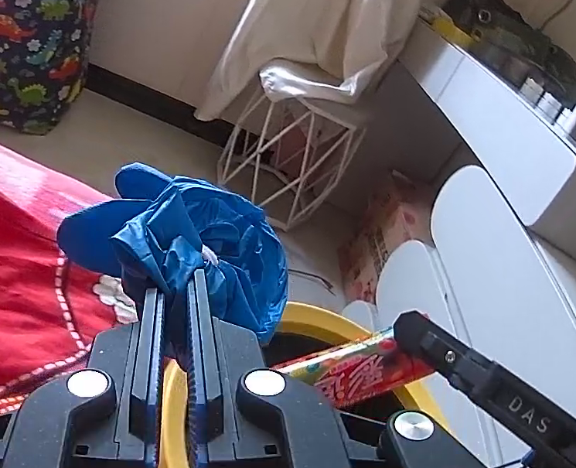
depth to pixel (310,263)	143.0 centimetres.
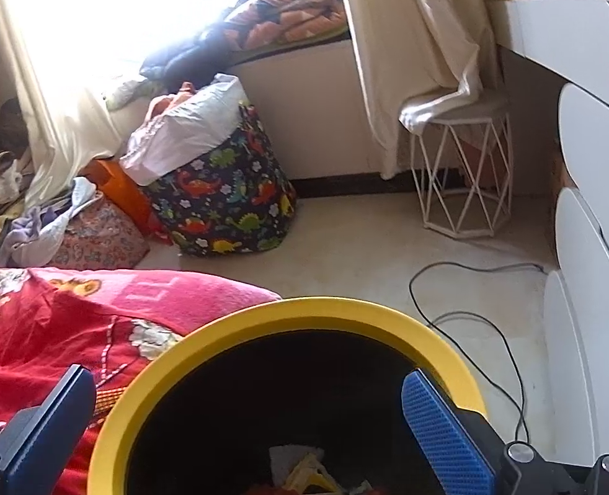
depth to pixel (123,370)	32.3 centimetres.
